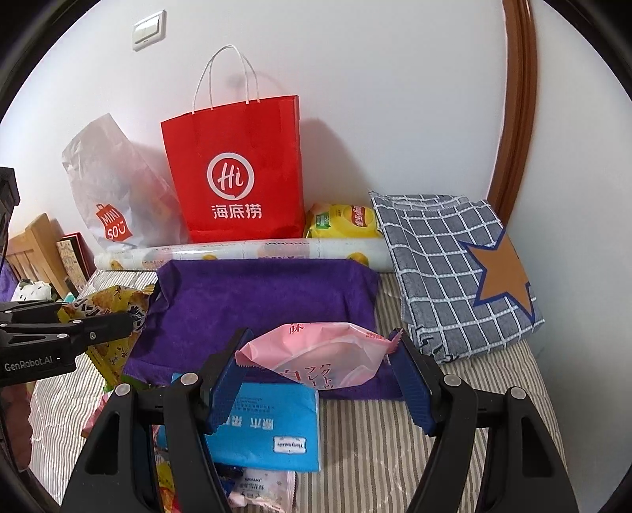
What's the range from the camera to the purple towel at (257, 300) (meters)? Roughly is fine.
0.36
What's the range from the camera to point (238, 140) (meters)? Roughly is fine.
0.31
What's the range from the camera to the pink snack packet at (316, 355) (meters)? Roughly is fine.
0.09
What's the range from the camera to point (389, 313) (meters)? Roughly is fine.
0.35
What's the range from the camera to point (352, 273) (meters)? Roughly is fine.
0.36
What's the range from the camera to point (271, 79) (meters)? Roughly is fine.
0.34
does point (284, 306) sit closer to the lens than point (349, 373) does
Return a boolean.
False
